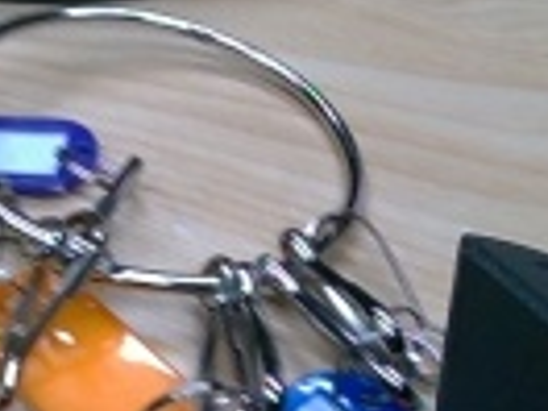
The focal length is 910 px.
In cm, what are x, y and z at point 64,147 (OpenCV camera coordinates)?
(-4.4, -1.2, 18.5)

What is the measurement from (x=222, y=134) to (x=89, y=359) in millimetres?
70

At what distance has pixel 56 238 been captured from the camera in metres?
0.151

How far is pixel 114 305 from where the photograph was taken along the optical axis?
0.160m

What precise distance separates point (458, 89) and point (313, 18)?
0.042 meters

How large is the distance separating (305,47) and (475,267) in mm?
138

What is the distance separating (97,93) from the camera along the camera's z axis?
0.207 meters

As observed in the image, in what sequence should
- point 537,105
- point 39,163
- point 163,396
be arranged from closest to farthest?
point 163,396
point 39,163
point 537,105

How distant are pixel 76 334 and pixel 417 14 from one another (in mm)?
134

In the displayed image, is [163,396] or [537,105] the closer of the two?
[163,396]

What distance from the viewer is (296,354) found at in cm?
15.7

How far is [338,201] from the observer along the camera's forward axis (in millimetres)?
188

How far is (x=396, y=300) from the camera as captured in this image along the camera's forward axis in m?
0.169

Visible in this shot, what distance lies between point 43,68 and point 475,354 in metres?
0.146

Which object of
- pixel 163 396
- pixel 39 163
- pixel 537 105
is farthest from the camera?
pixel 537 105

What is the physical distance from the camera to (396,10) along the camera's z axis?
0.793 ft

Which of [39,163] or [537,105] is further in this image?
[537,105]

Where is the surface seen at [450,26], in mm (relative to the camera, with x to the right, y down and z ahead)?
(42, -44, 237)

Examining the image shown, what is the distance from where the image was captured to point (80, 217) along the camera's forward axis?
154 mm

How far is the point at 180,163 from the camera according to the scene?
0.192m

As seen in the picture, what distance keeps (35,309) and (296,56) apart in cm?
10.3

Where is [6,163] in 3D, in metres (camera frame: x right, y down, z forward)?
(-0.055, -0.009, 0.181)
